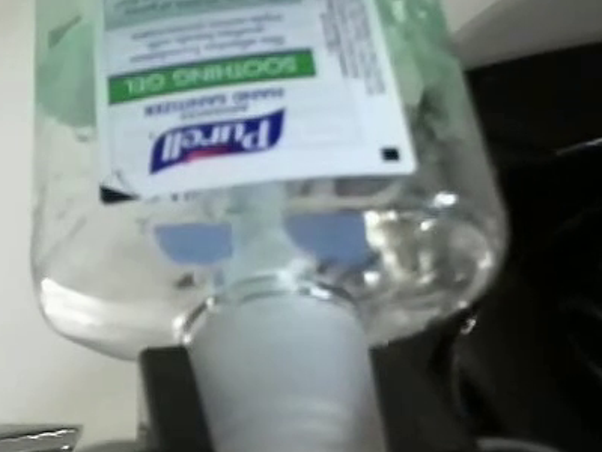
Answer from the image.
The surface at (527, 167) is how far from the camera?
Around 34.9 centimeters.
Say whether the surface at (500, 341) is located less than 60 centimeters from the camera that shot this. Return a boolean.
True
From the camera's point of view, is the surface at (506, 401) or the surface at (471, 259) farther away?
The surface at (506, 401) is the more distant one.
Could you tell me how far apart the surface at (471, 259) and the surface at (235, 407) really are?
About 4.3 centimeters, straight-line.
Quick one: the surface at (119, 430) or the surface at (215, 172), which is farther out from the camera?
The surface at (119, 430) is more distant.
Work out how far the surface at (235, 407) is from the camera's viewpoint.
It's about 14.8 centimeters away.
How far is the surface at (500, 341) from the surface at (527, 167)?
Best guess: 6.4 centimeters.
